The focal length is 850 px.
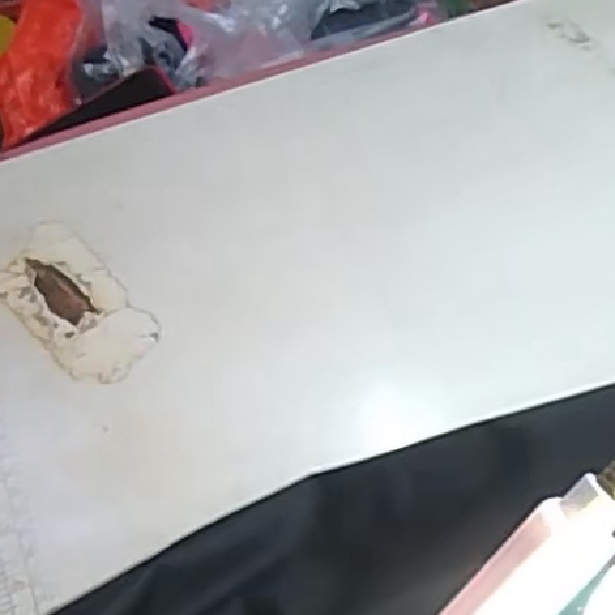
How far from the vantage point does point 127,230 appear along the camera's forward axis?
46.1 centimetres

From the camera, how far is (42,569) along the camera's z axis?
1.139ft

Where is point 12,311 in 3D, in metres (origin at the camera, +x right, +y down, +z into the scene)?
(-0.152, 0.002, 0.433)

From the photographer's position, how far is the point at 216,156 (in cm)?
50.0

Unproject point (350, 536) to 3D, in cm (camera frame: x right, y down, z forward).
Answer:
(1.5, 8.4, 32.3)

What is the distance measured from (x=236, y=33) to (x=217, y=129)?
0.181 m

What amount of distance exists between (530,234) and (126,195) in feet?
0.735

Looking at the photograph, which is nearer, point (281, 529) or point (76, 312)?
point (281, 529)

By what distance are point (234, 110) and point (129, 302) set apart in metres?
0.158

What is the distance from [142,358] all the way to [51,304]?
63mm

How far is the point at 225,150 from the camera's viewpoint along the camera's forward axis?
50.2 centimetres

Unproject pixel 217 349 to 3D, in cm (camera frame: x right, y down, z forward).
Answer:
(-4.4, 2.0, 41.4)

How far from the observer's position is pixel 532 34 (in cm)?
56.3

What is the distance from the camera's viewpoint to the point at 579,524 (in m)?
0.163

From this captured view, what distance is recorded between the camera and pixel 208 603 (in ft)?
1.008

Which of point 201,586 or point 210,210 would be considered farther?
point 210,210

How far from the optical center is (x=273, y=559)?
319 mm

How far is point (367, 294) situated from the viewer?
43.3cm

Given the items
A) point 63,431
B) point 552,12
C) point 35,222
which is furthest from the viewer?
point 552,12

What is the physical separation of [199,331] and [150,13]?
1.121 ft

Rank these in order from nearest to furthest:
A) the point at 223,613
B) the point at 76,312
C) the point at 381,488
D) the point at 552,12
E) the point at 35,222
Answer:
1. the point at 223,613
2. the point at 381,488
3. the point at 76,312
4. the point at 35,222
5. the point at 552,12

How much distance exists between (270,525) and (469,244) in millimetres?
194

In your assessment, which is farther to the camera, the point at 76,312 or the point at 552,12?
the point at 552,12
